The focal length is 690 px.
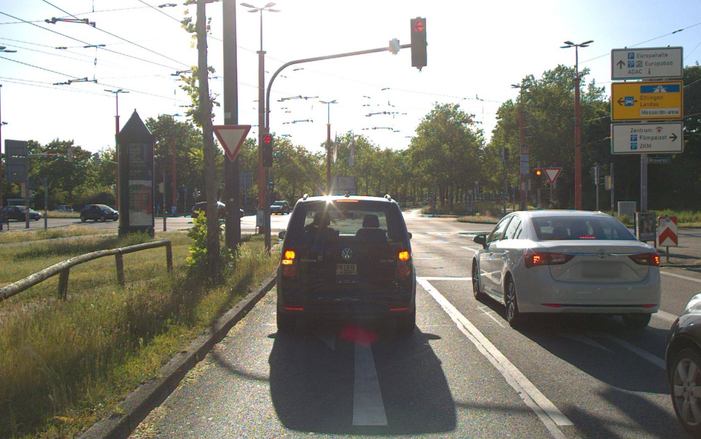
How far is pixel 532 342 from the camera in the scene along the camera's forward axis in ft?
25.8

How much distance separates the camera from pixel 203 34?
12190 mm

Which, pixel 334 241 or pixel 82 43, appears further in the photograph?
pixel 82 43

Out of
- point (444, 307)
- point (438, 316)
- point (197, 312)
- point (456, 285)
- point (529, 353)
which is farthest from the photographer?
point (456, 285)

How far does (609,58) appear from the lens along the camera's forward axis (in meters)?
22.2

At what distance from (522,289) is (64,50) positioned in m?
18.6

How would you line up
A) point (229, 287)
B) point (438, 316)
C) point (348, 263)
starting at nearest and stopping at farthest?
1. point (348, 263)
2. point (438, 316)
3. point (229, 287)

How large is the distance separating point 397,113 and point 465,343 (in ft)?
104

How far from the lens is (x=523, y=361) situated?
7.02 meters

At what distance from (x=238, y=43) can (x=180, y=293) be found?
6.76m

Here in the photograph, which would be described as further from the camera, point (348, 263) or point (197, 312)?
point (197, 312)

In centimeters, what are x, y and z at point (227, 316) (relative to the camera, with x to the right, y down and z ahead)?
(-155, 117, 874)

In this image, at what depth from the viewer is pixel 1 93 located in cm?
5020

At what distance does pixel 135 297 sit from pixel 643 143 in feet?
60.9

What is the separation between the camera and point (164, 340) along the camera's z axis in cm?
693

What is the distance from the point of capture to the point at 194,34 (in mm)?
12248

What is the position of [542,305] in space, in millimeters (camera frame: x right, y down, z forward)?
(2299, 982, 8286)

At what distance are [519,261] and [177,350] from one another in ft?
14.9

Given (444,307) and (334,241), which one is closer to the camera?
(334,241)

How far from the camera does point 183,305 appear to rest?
347 inches

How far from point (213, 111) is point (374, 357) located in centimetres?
659

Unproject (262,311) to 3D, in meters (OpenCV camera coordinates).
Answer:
(-1.28, 1.27, 10.05)

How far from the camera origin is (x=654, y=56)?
72.5ft
